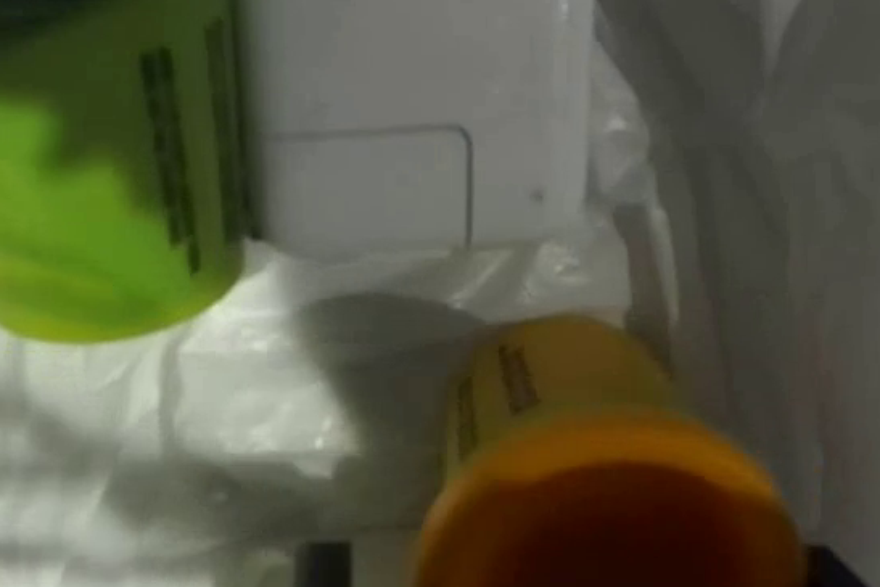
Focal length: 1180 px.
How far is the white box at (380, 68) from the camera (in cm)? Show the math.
Real span ≈ 4.3 cm
Opposite edges: (245, 72), (589, 64)
Span in the image = √((589 − 245)² + (72 − 64)²) = 344 px
Depth = focal length × real span ÷ span in the image = 1180 × 4.3 ÷ 344 = 14.8 cm
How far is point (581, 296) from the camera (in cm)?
18.7
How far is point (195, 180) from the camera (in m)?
0.143
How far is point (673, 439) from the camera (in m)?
0.141
